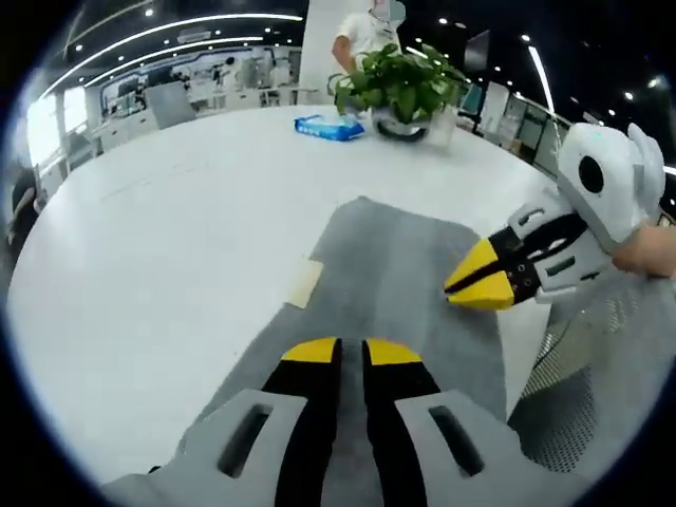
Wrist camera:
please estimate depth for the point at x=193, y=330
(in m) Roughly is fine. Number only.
0.13

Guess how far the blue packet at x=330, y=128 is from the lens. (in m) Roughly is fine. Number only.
0.49

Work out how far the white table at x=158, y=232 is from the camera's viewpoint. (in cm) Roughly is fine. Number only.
20

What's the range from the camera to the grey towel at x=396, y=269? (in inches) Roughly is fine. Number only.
8

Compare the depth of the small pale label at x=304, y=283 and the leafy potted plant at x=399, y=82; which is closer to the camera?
small pale label

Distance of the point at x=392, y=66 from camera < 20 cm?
no

